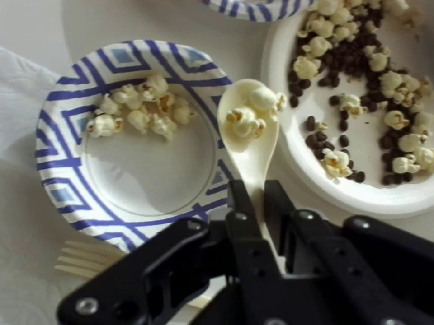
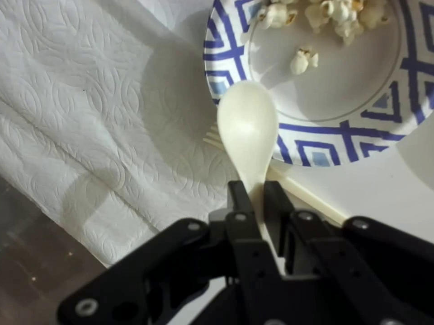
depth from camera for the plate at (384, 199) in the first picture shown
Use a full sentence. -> Looking through the camera, the plate at (384, 199) in the first picture shown is about 29.2 cm away.
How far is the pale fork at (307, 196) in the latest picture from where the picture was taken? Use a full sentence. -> The pale fork at (307, 196) in the latest picture is at a depth of 29.2 cm.
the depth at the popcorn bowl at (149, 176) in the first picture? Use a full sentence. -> The depth of the popcorn bowl at (149, 176) in the first picture is 25.6 cm.
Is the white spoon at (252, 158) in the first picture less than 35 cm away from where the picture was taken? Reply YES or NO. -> YES
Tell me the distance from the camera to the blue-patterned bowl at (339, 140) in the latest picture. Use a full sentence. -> The camera sees the blue-patterned bowl at (339, 140) in the latest picture at a depth of 24.0 cm.
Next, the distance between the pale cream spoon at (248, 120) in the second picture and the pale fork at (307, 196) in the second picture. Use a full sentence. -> The real-world distance between the pale cream spoon at (248, 120) in the second picture and the pale fork at (307, 196) in the second picture is approximately 13.6 cm.
